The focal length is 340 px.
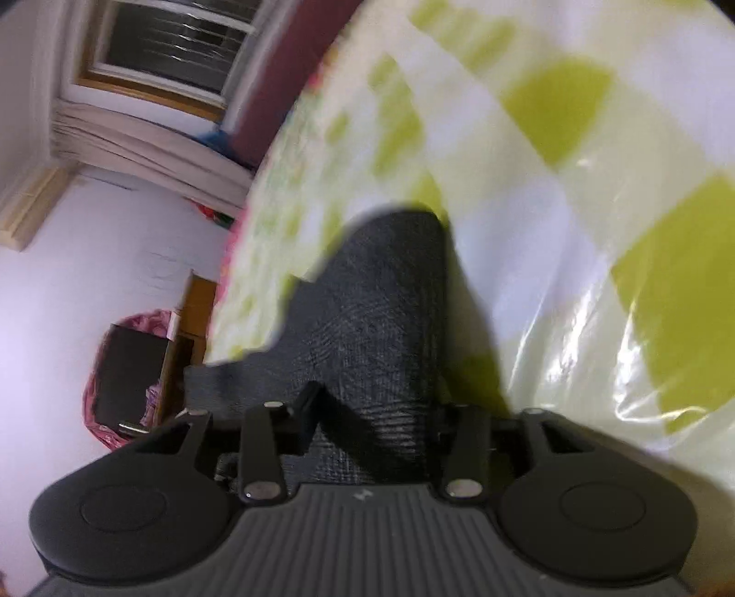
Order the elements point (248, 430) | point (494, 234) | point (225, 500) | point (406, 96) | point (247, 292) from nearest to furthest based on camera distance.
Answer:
point (225, 500)
point (248, 430)
point (494, 234)
point (406, 96)
point (247, 292)

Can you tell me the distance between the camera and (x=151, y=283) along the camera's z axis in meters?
2.017

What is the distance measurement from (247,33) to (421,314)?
97.22 inches

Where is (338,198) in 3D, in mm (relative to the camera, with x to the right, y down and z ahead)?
(-20, -100, 303)

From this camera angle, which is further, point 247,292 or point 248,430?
point 247,292

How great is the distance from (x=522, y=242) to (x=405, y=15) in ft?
1.459

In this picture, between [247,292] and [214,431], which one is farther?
[247,292]

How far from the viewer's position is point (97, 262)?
1822 mm

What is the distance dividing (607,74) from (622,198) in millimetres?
63

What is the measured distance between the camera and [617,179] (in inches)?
3.22

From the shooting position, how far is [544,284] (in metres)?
0.097

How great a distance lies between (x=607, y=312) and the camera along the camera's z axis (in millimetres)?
77

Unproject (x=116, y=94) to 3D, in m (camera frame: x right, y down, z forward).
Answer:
(-1.811, -1.581, 1.681)

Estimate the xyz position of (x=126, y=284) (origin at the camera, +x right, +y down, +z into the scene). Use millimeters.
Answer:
(-1565, -153, 1898)

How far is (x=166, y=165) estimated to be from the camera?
2.081 meters

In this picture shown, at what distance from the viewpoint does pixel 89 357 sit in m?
1.570

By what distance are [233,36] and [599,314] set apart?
2.602 meters

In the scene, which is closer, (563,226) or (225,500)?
(225,500)

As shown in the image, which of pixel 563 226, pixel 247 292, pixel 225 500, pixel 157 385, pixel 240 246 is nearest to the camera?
pixel 225 500

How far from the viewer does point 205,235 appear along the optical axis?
2.422m

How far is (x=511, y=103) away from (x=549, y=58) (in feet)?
0.113

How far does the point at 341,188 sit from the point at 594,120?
0.241 meters

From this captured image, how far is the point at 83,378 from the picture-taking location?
1497 millimetres
